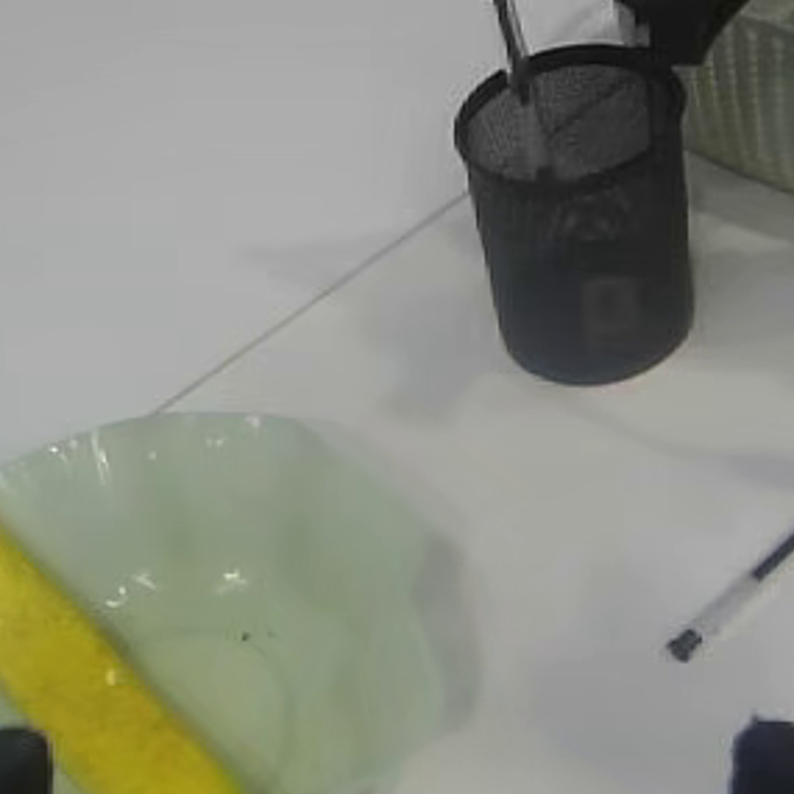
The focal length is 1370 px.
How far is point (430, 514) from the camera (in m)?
0.531
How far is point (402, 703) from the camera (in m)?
0.452
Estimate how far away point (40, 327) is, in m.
0.658
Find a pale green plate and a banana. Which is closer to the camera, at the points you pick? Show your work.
Pale green plate: pixel (266, 578), depth ≈ 51.2 cm
Banana: pixel (123, 745), depth ≈ 45.0 cm
Depths: 45.0 < 51.2
Answer: banana
